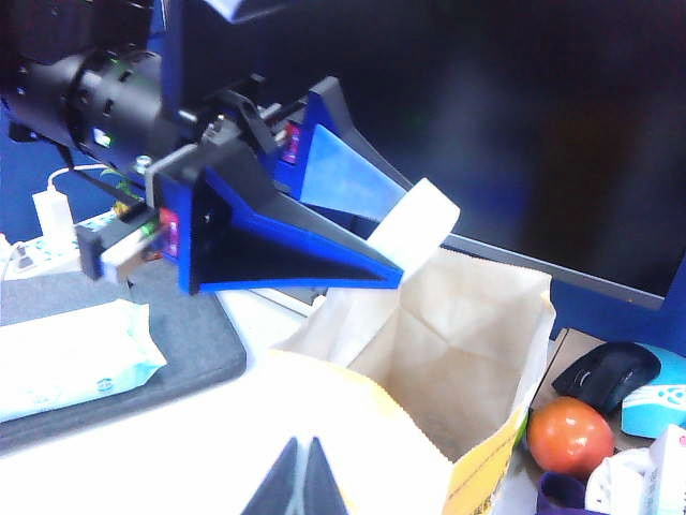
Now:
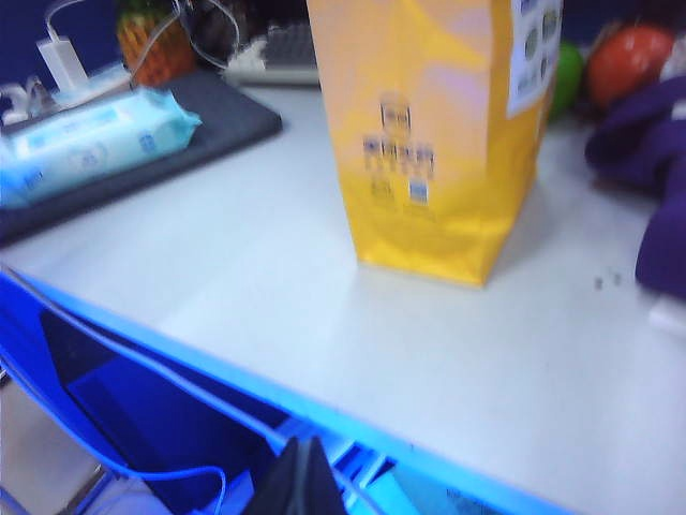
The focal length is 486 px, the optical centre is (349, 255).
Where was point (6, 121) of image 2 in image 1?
out of view
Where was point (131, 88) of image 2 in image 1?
hidden
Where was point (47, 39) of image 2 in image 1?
[45, 192]
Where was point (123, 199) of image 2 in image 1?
[66, 433]
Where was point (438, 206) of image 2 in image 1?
out of view
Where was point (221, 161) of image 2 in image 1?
[175, 401]
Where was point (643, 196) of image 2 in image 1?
out of view
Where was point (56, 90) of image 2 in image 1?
[39, 236]
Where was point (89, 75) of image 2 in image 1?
[78, 223]
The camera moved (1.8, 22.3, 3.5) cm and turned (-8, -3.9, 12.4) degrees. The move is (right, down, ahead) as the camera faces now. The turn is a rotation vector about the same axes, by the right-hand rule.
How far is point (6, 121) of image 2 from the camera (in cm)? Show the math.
Same point in image 1: out of view, so can't triangulate
Depth ~ 68.2 cm
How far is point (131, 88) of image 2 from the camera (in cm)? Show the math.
Same point in image 1: hidden, so can't triangulate
Depth ~ 73.4 cm
